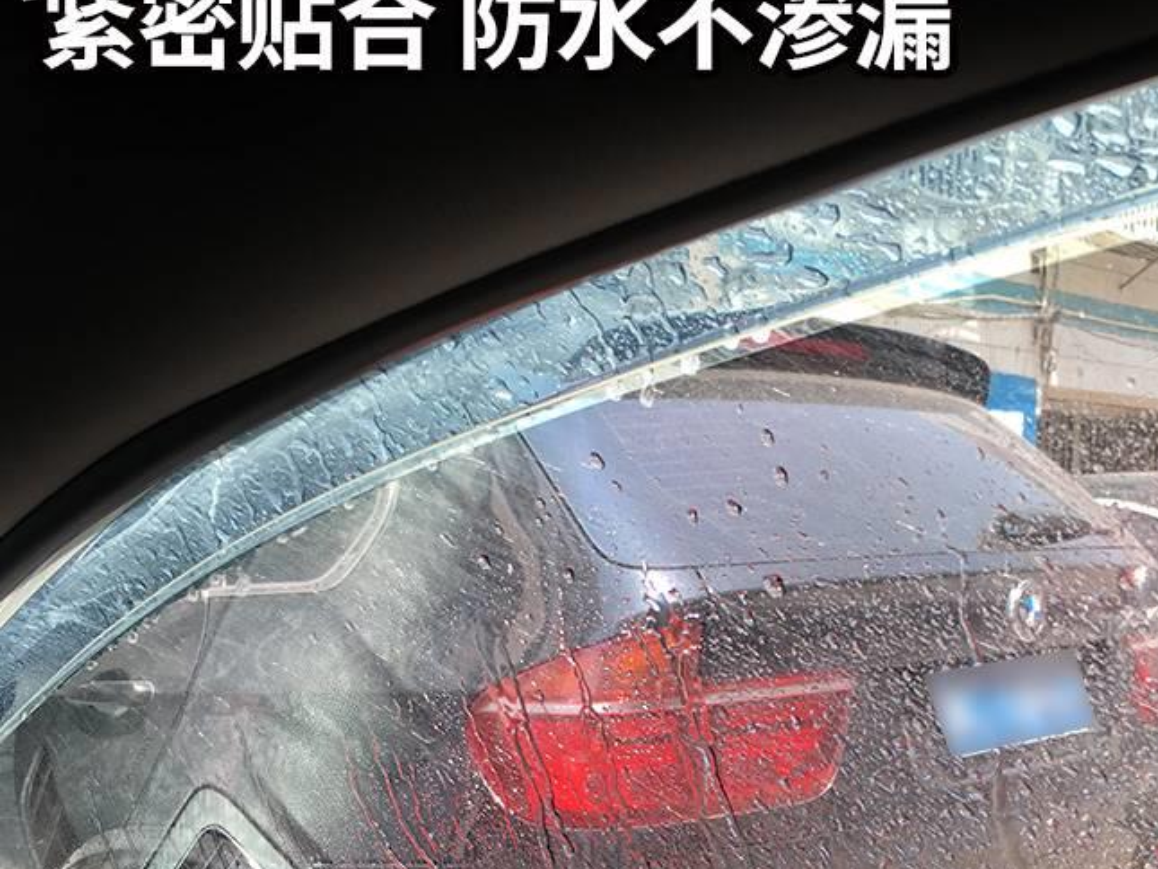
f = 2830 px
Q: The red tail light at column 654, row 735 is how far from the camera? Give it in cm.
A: About 496 cm.
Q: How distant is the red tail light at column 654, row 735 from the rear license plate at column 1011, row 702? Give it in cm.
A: About 70 cm.
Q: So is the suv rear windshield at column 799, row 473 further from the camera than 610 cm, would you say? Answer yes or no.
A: No.
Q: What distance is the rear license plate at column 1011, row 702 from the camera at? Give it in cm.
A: About 458 cm.
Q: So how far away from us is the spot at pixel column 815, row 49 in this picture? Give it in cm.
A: About 405 cm.
